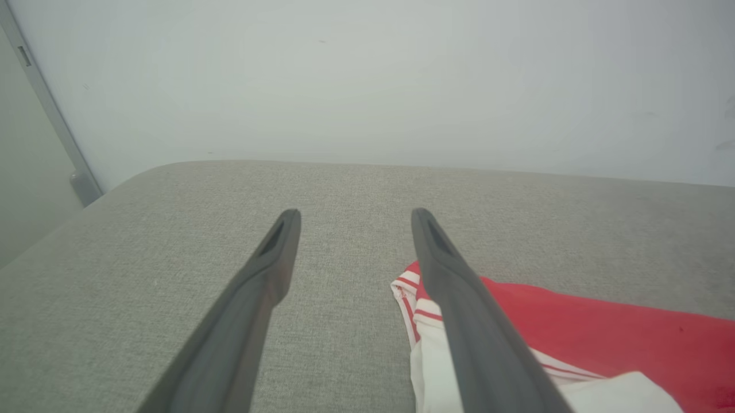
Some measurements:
Let me know whether the garment near (603, 332) is farther from the camera than 44 centimetres. Write 1 for yes and 0 for no.

0

How far into the scene is the spot at pixel (560, 115), counting from the camera?

53.9 centimetres

What is the distance between the camera and the spot at pixel (86, 278)?

23.7 centimetres

Compare the depth of the spot at pixel (645, 258) and the spot at pixel (270, 292). Which is farther?

the spot at pixel (645, 258)

Identify whichever of the spot at pixel (675, 301) and the spot at pixel (67, 378) lies farther from the camera.

the spot at pixel (675, 301)

What's the distance from my viewpoint to the spot at pixel (560, 34)?

46.9 centimetres

